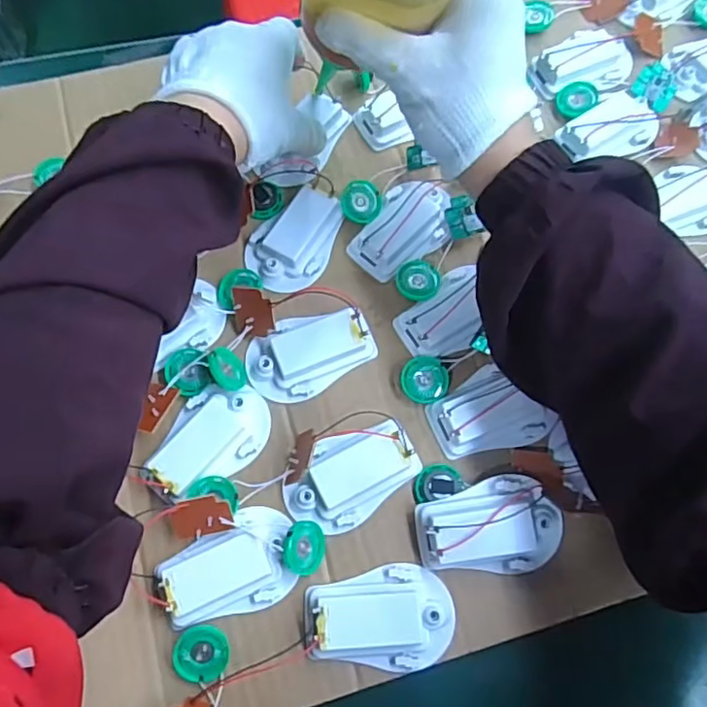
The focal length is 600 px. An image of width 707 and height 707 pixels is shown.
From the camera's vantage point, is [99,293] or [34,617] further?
[99,293]

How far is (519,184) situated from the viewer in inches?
11.21

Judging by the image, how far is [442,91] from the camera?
0.917ft

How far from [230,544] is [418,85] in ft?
0.84

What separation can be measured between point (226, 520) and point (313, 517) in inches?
1.93

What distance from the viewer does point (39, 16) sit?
4.553 feet

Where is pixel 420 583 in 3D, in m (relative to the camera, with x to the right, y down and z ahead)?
(0.038, 0.128, 0.331)

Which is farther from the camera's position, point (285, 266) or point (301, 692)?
point (285, 266)

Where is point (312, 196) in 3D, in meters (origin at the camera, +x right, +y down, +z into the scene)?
(-0.027, -0.104, 0.395)

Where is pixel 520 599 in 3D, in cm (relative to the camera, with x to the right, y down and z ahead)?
(9.3, 13.8, 33.4)

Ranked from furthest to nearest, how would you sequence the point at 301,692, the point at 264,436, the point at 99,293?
the point at 264,436
the point at 301,692
the point at 99,293

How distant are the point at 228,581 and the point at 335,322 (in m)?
0.16

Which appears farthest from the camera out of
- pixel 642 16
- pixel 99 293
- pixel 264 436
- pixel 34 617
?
pixel 642 16

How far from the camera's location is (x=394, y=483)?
0.34m

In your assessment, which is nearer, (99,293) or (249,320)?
(99,293)

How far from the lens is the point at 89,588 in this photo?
20.7 cm

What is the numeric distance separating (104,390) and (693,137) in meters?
0.42

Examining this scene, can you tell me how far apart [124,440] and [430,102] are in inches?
8.08

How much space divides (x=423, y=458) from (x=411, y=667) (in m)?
0.11

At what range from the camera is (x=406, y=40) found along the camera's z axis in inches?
11.01

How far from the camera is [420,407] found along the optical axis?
1.206 feet

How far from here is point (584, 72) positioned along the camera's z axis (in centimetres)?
43.3

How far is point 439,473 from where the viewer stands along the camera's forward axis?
0.35 m
